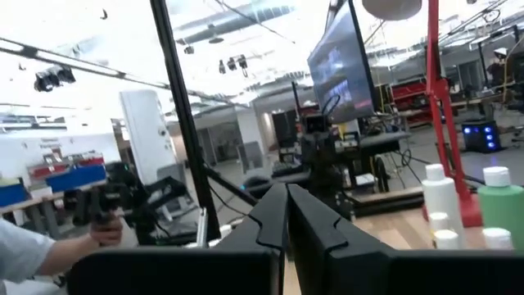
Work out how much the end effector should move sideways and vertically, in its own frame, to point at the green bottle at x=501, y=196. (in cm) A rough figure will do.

right: 31 cm, then down: 13 cm

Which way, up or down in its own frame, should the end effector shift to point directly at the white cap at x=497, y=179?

down

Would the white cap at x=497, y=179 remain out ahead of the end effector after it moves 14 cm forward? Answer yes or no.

yes

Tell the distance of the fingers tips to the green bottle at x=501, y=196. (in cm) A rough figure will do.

40 cm

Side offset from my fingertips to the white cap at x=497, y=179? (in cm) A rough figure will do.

right: 32 cm

